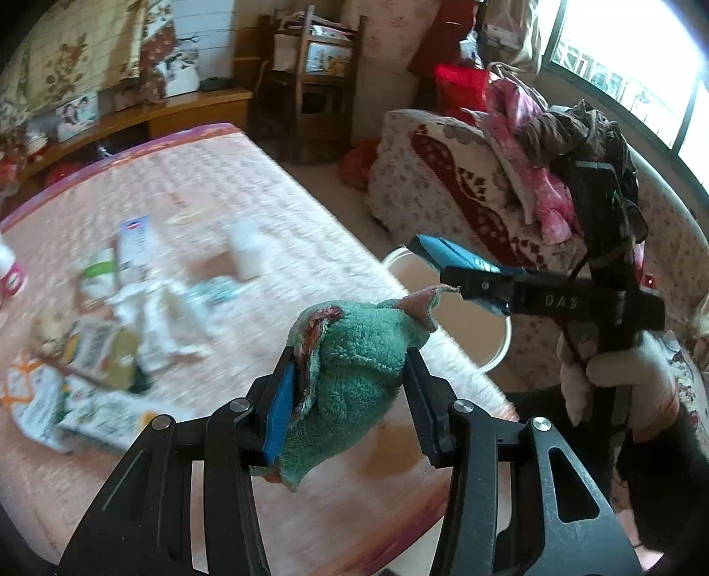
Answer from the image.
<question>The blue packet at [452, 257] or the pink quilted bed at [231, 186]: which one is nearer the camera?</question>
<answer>Closer: the blue packet</answer>
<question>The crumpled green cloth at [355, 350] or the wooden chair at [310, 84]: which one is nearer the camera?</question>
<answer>Closer: the crumpled green cloth</answer>
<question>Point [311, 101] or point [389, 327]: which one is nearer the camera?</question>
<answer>Closer: point [389, 327]</answer>
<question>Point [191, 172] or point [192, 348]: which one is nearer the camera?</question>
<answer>Closer: point [192, 348]</answer>
